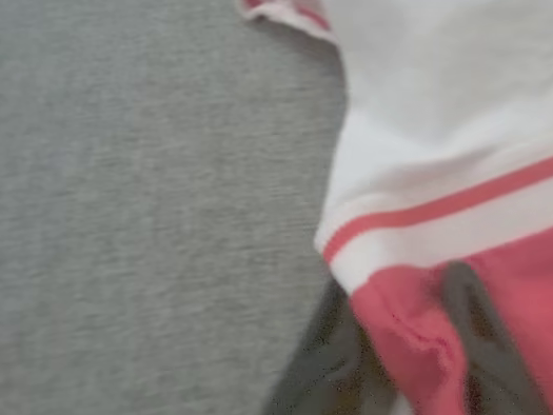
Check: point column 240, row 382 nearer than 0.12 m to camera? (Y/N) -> Y
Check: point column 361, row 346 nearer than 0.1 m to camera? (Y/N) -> Y
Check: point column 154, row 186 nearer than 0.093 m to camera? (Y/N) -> N
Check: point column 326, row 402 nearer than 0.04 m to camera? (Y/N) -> N
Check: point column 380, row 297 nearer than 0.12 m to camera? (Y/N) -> Y
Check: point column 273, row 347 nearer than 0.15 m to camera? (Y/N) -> Y
